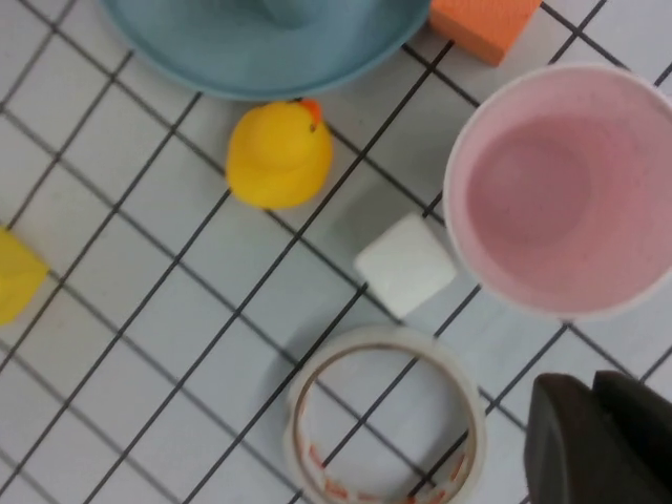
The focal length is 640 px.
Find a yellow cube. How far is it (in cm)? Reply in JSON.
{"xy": [24, 272], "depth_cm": 32.0}
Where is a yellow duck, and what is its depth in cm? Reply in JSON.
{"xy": [280, 151], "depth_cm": 26.3}
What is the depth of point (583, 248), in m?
0.27
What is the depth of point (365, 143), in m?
0.30
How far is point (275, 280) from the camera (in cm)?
31.1
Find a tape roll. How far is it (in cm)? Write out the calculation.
Location: (322, 488)
Opposite edges: (290, 414), (483, 414)
Span in the image = 483 - 290 = 193 px
Real span ≈ 8.8 cm
Distance = focal length * real span / span in the image = 640 * 8.8 / 193 = 29.2 cm
